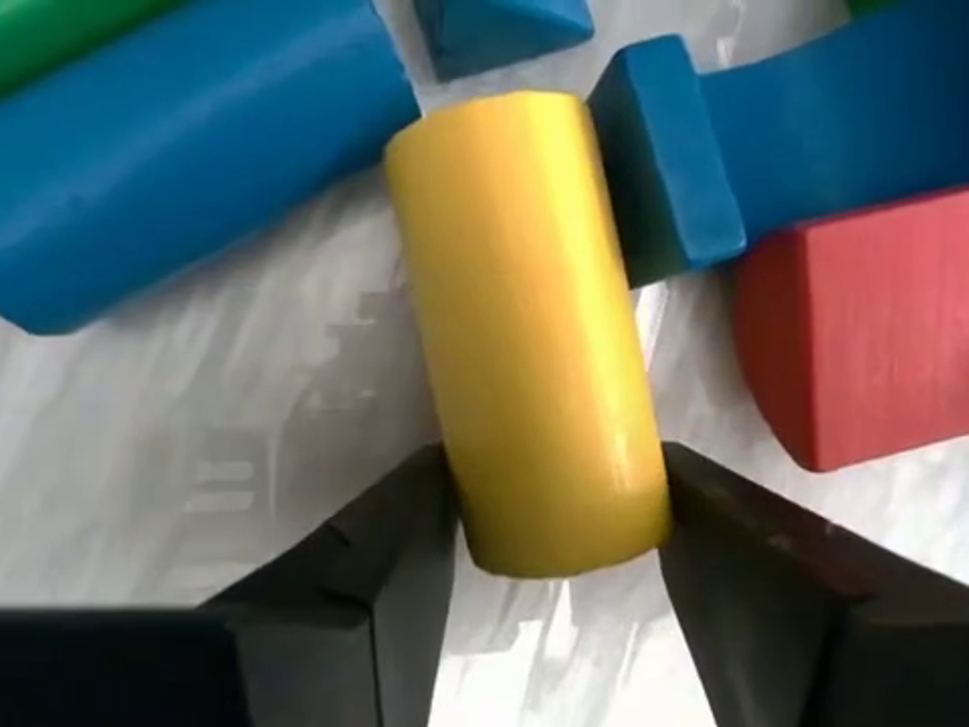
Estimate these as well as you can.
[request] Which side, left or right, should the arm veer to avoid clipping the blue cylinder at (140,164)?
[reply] Right.
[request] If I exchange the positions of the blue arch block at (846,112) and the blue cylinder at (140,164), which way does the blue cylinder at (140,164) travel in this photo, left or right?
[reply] Right.
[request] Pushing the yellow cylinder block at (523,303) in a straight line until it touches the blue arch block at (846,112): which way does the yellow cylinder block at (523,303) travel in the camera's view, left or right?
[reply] Right.
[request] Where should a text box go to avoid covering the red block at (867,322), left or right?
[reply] Left.
